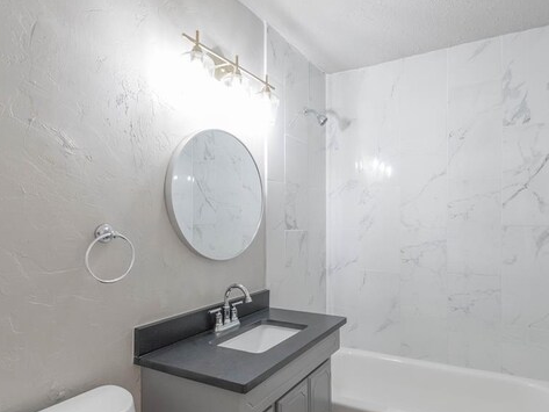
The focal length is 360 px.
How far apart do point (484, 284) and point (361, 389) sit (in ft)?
3.57

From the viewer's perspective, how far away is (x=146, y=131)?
1.44 metres

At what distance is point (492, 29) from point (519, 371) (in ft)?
6.77

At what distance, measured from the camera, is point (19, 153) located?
1.08 m

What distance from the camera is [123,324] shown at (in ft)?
4.32

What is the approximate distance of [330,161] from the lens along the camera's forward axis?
107 inches

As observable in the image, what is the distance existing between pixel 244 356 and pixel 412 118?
191 centimetres

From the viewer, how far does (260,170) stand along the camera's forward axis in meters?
2.04

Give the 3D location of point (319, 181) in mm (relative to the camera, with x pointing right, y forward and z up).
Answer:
(342, 2647, 179)

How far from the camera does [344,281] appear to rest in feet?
8.64

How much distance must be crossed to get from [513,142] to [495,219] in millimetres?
483

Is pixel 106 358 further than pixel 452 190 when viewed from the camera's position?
No

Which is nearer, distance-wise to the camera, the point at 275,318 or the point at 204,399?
the point at 204,399

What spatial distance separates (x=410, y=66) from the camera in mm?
2431

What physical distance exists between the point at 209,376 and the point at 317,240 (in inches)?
61.3

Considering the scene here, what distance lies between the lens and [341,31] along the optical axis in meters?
2.17

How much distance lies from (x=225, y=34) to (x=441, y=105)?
143 centimetres

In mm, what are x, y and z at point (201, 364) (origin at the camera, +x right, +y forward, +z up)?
(-248, 1248, -549)

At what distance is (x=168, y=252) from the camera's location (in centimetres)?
150

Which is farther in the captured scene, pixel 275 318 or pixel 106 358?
pixel 275 318

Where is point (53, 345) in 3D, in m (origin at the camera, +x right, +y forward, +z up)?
(-0.66, 1.13, -0.42)

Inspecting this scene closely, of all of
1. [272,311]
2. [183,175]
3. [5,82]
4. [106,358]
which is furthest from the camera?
[272,311]

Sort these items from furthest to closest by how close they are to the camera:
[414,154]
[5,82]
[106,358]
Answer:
[414,154] → [106,358] → [5,82]
